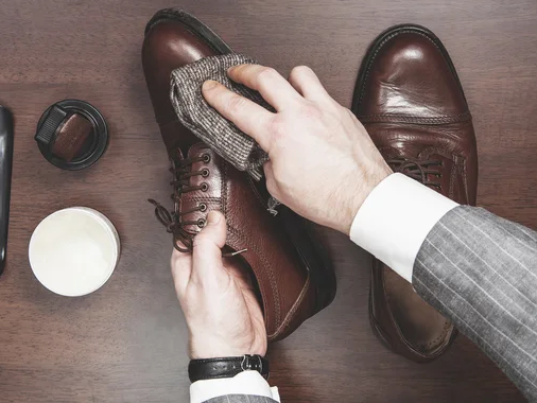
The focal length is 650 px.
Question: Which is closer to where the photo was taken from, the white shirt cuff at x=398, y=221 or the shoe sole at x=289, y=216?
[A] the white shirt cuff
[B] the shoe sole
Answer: A

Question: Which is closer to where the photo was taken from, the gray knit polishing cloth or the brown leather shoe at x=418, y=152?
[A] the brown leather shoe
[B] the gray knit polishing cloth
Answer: B

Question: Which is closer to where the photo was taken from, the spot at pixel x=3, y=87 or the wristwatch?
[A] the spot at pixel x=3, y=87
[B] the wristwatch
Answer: B

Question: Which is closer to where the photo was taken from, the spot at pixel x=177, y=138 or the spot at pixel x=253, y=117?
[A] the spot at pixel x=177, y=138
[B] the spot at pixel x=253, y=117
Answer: B

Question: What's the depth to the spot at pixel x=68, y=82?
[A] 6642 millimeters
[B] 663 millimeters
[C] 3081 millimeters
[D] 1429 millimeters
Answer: B

